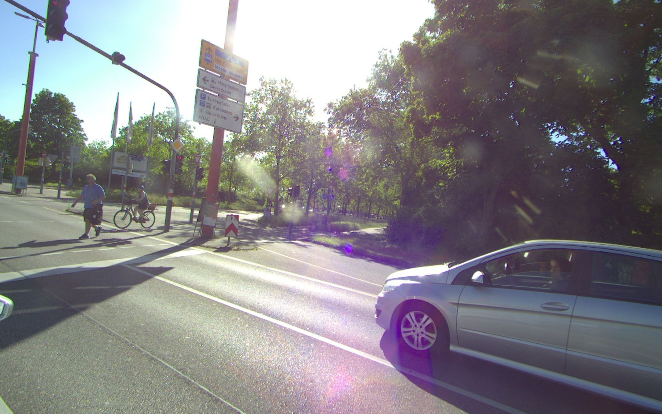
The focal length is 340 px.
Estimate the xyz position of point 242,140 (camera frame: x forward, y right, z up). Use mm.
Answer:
(37123, -9832, 7975)

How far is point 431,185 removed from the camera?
15890mm

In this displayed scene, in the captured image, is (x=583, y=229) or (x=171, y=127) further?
(x=171, y=127)

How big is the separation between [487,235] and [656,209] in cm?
681

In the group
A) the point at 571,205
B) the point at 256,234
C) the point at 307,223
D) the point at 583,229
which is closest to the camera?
the point at 583,229

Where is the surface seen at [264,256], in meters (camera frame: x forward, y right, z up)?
(10.79, -2.17, -1.23)

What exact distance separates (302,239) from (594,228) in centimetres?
1299

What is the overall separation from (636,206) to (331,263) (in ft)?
39.6

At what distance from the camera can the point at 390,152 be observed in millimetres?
32582

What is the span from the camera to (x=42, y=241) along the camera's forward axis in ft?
27.6

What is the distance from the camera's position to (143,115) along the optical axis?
39.1m

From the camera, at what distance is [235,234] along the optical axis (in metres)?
12.1

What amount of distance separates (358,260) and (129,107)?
34794 mm

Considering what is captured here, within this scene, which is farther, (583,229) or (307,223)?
(307,223)

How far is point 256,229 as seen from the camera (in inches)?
890

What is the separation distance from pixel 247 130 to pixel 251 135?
58 centimetres

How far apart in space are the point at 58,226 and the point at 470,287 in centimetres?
1337

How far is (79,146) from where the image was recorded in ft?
179

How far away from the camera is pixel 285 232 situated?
887 inches

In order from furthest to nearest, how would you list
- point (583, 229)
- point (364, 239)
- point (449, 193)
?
point (364, 239)
point (449, 193)
point (583, 229)

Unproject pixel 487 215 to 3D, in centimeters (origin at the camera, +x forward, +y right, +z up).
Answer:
(1339, 607, 2)

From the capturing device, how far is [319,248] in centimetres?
1553
